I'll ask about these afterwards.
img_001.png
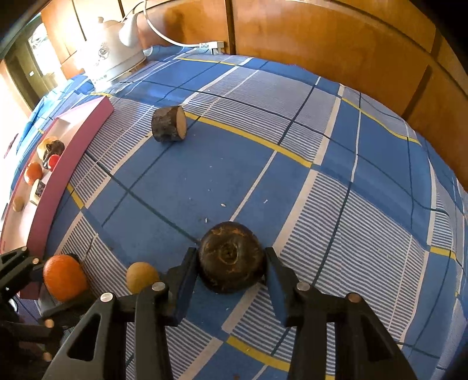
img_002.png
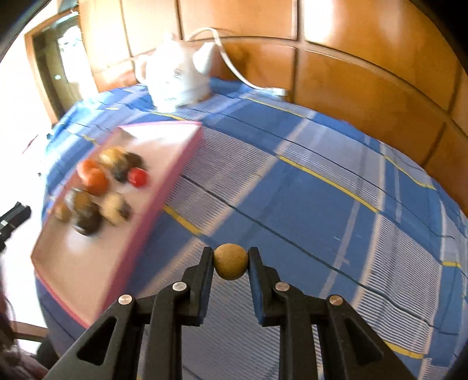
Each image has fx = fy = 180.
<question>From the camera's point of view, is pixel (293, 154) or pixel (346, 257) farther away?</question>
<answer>Pixel (293, 154).</answer>
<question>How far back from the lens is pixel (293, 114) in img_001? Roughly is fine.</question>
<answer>7 inches.</answer>
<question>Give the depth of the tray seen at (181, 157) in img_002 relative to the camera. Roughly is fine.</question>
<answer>9 inches.</answer>
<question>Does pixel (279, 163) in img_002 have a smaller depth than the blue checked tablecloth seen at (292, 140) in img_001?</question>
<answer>No.</answer>
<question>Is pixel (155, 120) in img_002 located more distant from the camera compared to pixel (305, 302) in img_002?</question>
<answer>Yes.</answer>
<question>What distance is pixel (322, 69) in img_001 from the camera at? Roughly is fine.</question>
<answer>9 inches.</answer>
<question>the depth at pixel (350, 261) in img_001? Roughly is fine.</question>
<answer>4 inches.</answer>
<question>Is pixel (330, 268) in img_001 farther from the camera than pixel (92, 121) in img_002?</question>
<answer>No.</answer>
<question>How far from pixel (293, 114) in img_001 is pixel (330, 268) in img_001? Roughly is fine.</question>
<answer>6 inches.</answer>
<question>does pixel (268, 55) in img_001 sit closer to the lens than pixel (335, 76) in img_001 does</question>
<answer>No.</answer>
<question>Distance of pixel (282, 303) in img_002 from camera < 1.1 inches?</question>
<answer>No.</answer>
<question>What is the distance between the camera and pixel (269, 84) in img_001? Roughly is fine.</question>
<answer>8 inches.</answer>
